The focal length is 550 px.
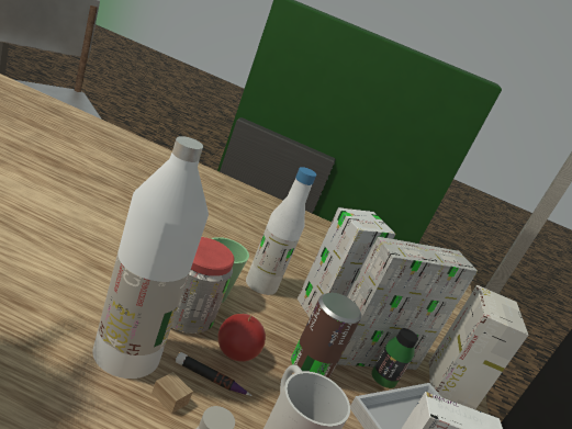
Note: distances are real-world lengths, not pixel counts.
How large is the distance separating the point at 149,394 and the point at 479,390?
0.502 metres

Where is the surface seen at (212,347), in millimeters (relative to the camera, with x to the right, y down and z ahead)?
(-107, 193, 791)

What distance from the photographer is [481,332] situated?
0.810 metres

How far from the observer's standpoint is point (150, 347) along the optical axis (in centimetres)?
67.3

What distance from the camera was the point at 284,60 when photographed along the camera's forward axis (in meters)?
1.942

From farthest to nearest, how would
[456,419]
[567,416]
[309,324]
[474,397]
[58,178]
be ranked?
[567,416] → [58,178] → [474,397] → [309,324] → [456,419]

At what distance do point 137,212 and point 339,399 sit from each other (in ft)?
1.098

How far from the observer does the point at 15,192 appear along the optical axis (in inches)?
37.80

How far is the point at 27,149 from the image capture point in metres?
1.111

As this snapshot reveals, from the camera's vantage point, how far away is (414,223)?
203.2 centimetres

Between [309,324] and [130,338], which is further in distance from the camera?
[309,324]

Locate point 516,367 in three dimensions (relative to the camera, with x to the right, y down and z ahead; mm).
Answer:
(1075, 712, 2551)

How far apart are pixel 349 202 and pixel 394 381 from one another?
1.257 m

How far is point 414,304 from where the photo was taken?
0.835m

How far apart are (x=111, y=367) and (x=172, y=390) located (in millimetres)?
84

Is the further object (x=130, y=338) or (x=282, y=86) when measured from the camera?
(x=282, y=86)

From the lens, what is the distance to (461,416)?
0.575 meters
